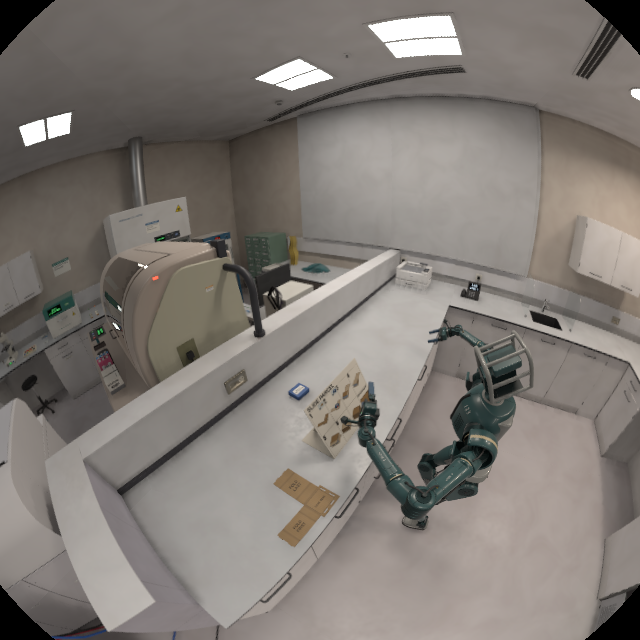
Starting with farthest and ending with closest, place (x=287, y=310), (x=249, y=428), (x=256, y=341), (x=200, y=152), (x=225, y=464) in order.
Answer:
(x=200, y=152) > (x=287, y=310) > (x=256, y=341) > (x=249, y=428) > (x=225, y=464)

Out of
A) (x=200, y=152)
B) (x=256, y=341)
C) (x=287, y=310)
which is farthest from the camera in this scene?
(x=200, y=152)

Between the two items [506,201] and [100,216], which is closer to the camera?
[506,201]

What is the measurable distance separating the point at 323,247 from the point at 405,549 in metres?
3.813

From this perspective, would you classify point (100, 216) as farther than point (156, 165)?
No

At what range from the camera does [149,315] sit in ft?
3.432

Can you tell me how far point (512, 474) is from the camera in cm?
144.4

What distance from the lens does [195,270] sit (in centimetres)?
119.1

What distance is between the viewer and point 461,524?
3.960 ft

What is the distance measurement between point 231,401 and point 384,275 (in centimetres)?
216.9

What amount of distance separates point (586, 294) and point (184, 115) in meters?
5.454

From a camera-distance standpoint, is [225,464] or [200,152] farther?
[200,152]

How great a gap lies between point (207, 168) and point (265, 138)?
4.152 ft

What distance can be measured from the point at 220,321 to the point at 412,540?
199.3 centimetres

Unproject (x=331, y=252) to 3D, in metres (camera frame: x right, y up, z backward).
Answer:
(0.176, 1.030, -3.727)

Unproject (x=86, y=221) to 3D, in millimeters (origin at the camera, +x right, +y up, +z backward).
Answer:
(-3472, 1465, -2357)

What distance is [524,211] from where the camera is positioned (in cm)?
190.9

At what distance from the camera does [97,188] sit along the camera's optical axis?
2319mm

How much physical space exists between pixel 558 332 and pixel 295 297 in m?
2.681

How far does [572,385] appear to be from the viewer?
1.704 m

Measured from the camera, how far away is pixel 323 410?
40.95 inches

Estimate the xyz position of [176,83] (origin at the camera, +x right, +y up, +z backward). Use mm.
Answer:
(-1317, 2170, -1278)

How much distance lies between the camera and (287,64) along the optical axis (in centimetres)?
136.8
